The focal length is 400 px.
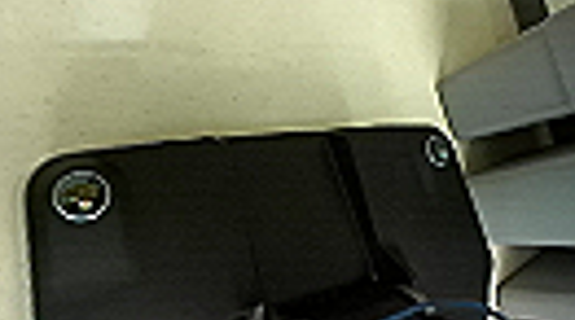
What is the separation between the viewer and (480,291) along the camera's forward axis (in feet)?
2.11

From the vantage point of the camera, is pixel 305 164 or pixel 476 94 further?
pixel 476 94

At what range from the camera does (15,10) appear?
73.3 cm

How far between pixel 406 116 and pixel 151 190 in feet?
2.54

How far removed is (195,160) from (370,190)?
260 mm

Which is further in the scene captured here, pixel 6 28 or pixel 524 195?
pixel 524 195

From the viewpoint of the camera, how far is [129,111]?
769 mm

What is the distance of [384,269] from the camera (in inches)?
22.33

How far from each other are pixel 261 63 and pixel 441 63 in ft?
1.95

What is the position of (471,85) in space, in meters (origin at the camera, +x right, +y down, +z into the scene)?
(0.498, -0.202, 1.041)

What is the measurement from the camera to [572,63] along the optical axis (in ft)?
2.77

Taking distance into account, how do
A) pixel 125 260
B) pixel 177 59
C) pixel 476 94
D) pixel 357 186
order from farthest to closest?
pixel 476 94 → pixel 177 59 → pixel 357 186 → pixel 125 260

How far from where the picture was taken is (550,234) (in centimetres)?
90.0

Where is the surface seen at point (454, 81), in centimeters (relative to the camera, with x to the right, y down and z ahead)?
(47.1, -22.4, 109.2)

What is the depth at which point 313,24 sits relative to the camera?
1007 mm

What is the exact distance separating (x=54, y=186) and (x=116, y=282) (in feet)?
0.40

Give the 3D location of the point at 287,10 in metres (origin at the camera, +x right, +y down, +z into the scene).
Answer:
(0.001, -0.367, 0.981)

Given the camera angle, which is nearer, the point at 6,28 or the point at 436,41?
the point at 6,28

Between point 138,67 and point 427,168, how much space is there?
0.58 metres

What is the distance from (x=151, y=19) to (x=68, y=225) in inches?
20.76

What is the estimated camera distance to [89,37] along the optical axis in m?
0.77

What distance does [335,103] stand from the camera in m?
0.98

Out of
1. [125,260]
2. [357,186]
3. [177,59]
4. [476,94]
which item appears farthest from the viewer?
[476,94]
